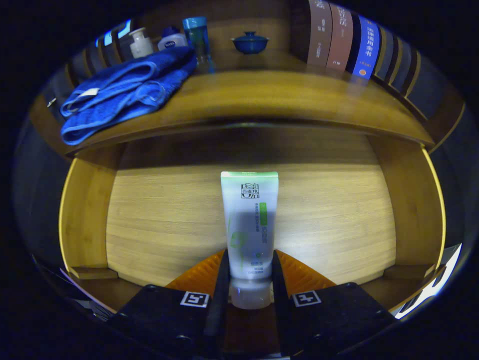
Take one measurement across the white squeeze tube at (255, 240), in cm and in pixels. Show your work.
Actual size ≈ 3.4 cm
Endpoints: (226, 240), (274, 240)
Size in pixels = 274 − 226 = 48 px
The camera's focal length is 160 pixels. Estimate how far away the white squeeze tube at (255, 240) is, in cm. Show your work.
Distance from the camera = focal length × actual size / size in pixels = 160 × 3.4 / 48 = 11.3 cm
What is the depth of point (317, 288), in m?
0.07
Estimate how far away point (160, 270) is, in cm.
17.4
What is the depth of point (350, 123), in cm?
10.5
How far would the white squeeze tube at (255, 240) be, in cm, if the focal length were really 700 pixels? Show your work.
Distance from the camera = focal length × actual size / size in pixels = 700 × 3.4 / 48 = 49.6 cm
